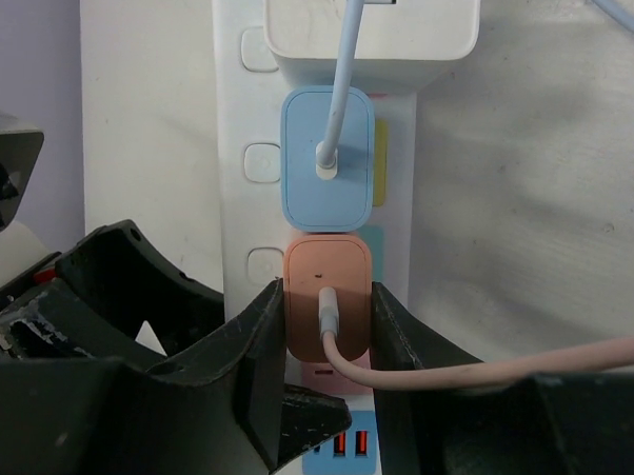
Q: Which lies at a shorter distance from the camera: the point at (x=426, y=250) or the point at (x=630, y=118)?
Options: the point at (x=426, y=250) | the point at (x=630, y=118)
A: the point at (x=630, y=118)
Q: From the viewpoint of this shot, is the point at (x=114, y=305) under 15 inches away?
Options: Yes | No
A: Yes
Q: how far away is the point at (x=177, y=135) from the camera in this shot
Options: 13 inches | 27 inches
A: 13 inches
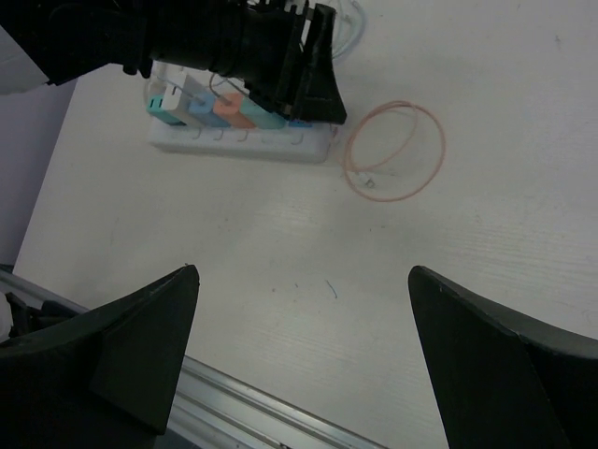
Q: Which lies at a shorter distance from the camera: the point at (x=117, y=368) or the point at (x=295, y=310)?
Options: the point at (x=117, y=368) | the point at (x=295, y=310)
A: the point at (x=117, y=368)
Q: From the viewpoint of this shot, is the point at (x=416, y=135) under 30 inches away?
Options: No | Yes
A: Yes
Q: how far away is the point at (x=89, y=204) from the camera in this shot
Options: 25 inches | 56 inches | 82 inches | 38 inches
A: 25 inches
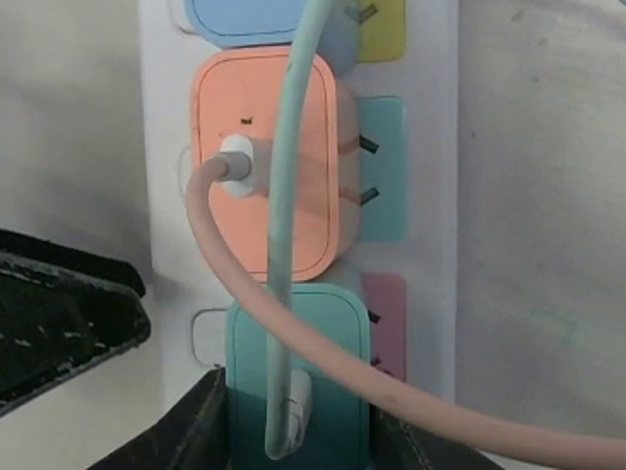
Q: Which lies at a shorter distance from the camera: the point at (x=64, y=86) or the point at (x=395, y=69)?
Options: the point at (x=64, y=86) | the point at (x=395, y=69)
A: the point at (x=395, y=69)
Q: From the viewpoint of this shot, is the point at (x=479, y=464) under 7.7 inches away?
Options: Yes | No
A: Yes
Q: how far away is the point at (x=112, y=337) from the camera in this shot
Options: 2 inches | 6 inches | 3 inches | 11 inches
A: 6 inches
